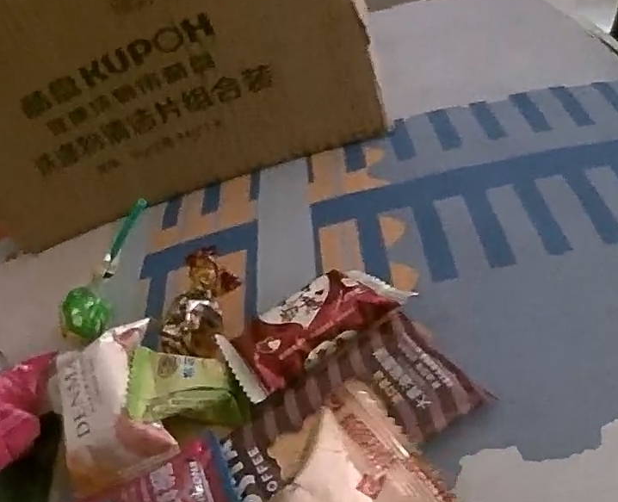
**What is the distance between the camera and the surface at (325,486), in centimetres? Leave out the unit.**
10.2

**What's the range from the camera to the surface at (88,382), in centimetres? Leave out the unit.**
17.3

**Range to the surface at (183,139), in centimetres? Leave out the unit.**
25.9

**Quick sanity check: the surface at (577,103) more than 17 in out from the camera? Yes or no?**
no

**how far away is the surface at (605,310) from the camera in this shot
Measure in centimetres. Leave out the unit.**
16.2

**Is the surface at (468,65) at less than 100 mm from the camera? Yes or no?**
no

